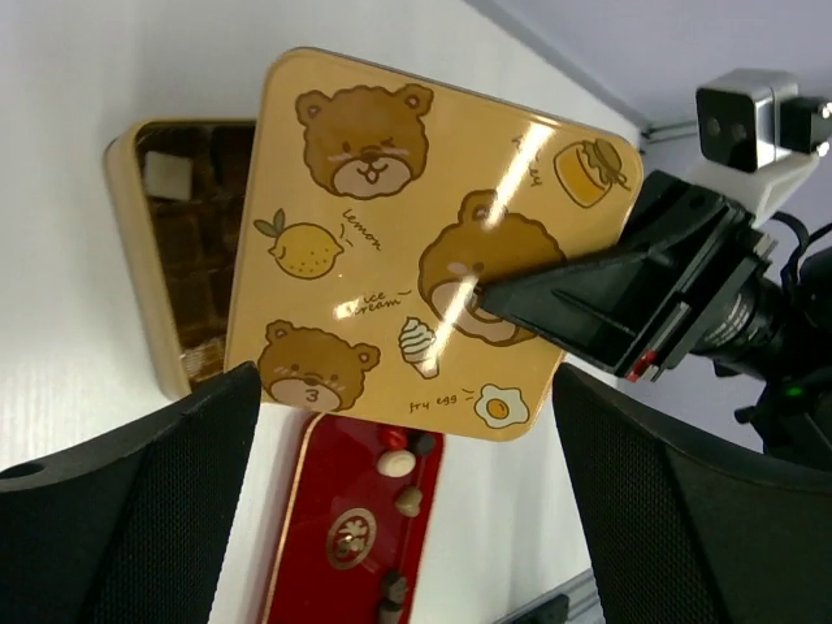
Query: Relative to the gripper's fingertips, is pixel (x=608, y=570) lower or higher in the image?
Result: lower
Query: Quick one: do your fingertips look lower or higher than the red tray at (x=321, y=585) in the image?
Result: higher
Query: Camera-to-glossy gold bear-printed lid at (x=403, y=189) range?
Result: 23.7 cm
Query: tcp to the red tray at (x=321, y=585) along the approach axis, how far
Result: 2.0 cm
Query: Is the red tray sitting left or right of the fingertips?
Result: left
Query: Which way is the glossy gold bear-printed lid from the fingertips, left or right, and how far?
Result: left 0.2 cm
